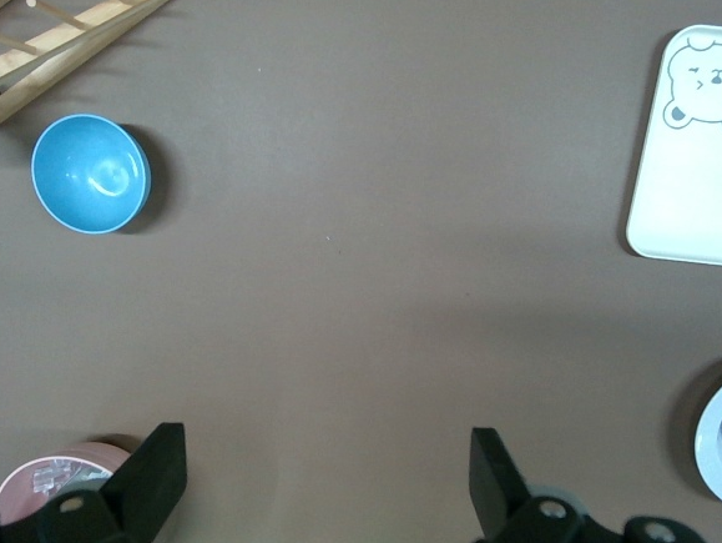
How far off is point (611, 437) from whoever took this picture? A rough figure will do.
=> around 647 millimeters
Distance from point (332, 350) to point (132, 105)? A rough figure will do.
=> around 393 millimeters
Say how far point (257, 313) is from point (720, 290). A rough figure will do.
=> around 591 millimeters
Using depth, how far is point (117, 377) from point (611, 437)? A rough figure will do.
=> around 672 millimeters
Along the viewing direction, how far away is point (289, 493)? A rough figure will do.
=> around 674 millimeters
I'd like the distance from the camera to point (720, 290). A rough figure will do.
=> around 608 millimeters
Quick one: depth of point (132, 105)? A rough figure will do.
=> around 587 millimeters
